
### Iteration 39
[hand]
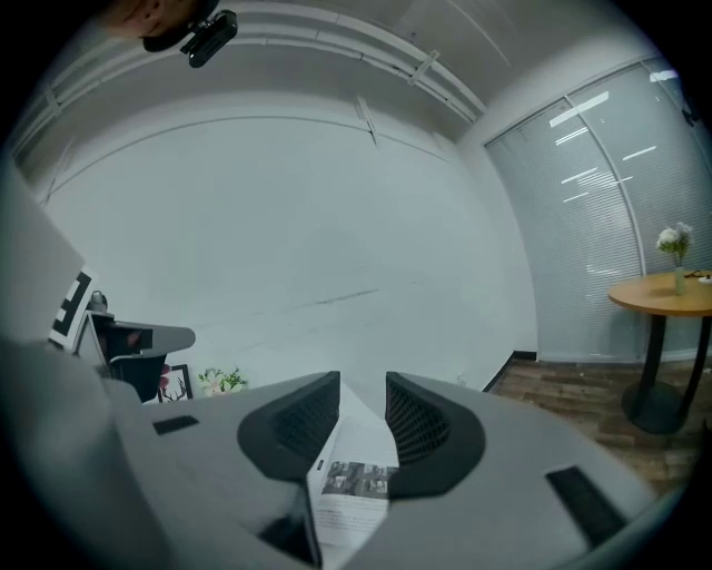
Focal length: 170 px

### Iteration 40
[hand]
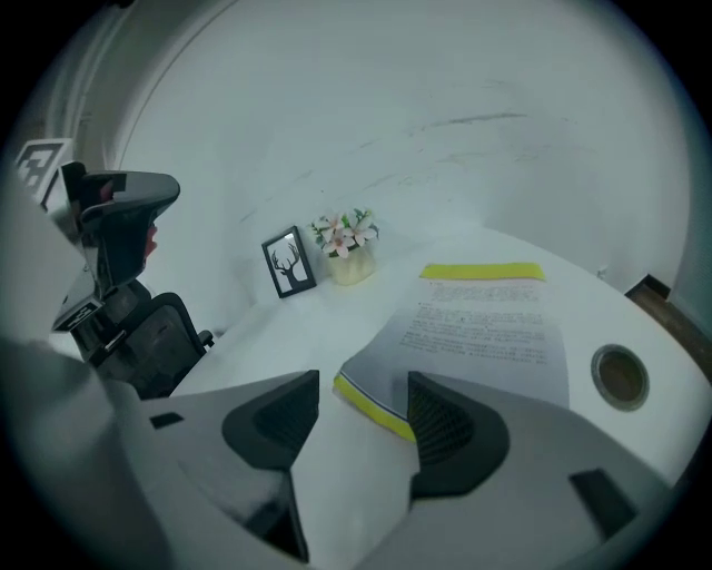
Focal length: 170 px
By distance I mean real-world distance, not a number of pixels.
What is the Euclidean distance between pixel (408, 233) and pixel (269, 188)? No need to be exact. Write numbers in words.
Forty-six centimetres.
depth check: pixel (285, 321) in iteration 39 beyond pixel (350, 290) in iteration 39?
Nope.
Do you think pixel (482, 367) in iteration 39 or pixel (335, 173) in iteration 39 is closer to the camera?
Pixel (335, 173) in iteration 39.
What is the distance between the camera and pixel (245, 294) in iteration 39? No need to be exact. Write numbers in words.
Fifty-four centimetres.
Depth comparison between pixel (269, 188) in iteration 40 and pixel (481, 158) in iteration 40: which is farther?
Pixel (269, 188) in iteration 40.
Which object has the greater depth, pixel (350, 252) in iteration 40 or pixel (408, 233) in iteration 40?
Pixel (408, 233) in iteration 40.
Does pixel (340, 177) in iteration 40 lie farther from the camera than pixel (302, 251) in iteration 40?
Nope.
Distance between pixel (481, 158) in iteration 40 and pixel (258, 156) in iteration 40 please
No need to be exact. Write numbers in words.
Sixty-seven centimetres.
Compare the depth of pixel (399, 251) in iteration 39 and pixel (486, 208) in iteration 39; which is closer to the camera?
Pixel (399, 251) in iteration 39.
